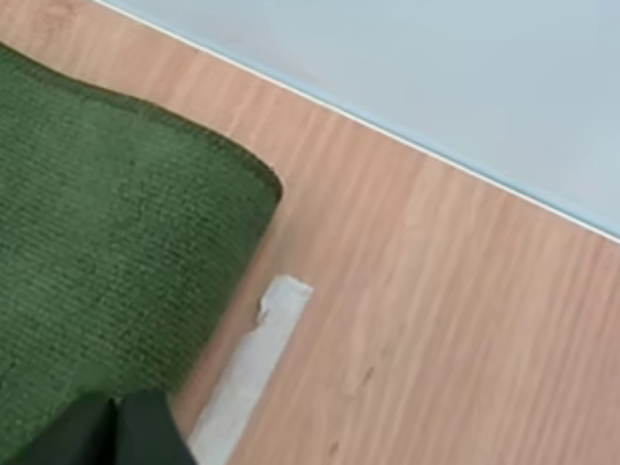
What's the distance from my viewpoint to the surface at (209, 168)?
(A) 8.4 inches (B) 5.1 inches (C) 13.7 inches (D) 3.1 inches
A
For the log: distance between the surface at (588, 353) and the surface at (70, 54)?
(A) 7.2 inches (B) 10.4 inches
A
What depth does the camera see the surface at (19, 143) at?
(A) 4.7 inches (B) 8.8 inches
B
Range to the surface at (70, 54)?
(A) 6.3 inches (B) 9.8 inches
B
